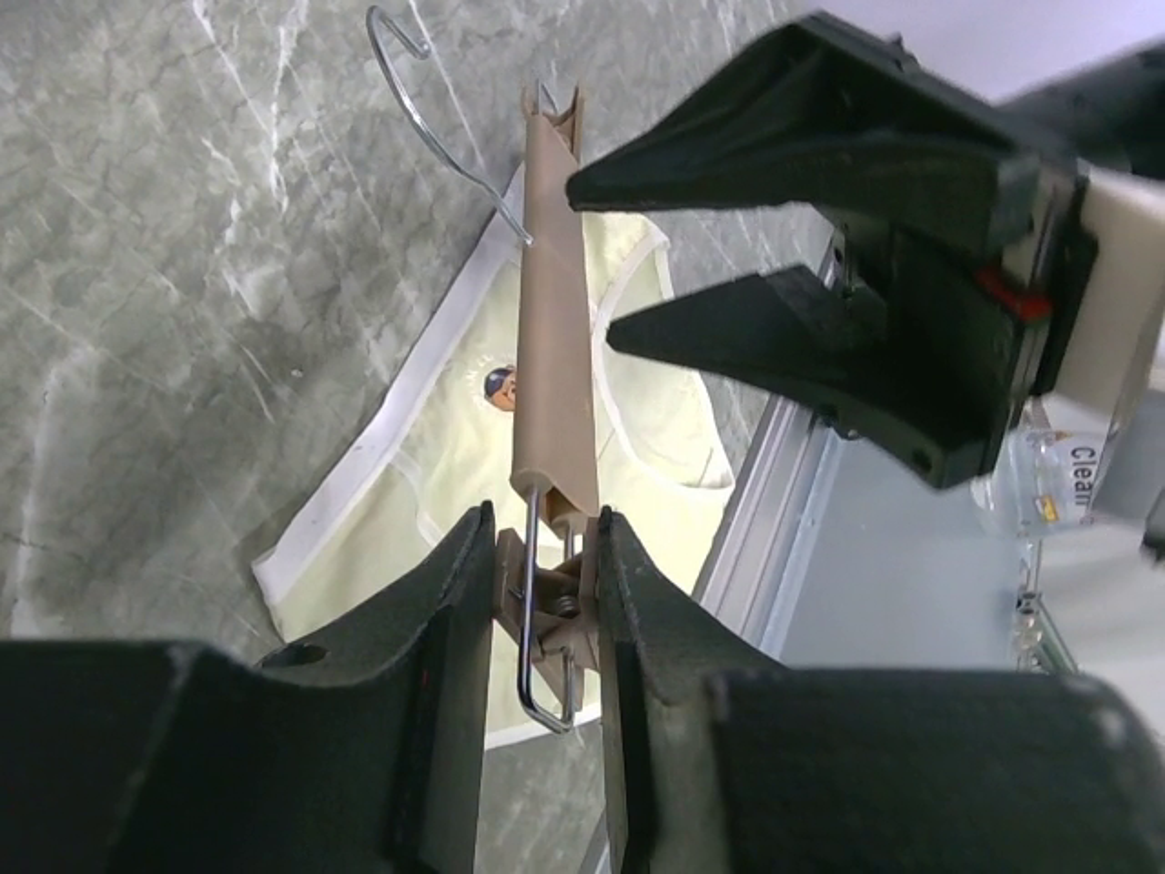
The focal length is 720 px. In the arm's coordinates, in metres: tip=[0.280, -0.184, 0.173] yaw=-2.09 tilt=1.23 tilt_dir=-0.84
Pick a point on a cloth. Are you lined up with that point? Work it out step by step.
Cloth: at (374, 519)
Spot straight below the gripper: (292, 555)
Offset right in the image ~ 0.031 m
Offset up in the image ~ 0.015 m
Image right, in the arm's axes = (cos(yaw), sin(yaw)) = (cos(-2.09), sin(-2.09)) = (-0.496, -0.868)
Image up, in the arm's axes = (-sin(yaw), cos(yaw)) = (0.868, -0.496)
Move = offset right * image right + offset up * image up = 0.031 * (-0.496, -0.868) + 0.015 * (0.868, -0.496) = (-0.002, -0.034) m
Goal = tip + move = (0.280, -0.184) + (-0.002, -0.034) = (0.278, -0.218) m
Length of the move = sqrt((-0.002)**2 + (-0.034)**2) = 0.034 m
Lined up (within 0.02 m)? 0.034 >= 0.02, so no
